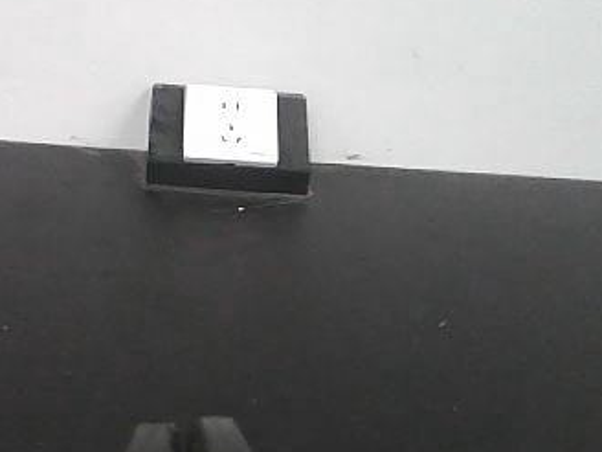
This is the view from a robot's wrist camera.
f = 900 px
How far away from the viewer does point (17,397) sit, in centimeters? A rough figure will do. 49 centimeters
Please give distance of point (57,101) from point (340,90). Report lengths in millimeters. 270 millimeters
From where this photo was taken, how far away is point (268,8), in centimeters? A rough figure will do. 84 centimeters
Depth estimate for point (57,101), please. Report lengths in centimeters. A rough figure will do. 85 centimeters
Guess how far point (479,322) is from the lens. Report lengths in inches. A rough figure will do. 26 inches
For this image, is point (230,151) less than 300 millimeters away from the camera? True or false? false
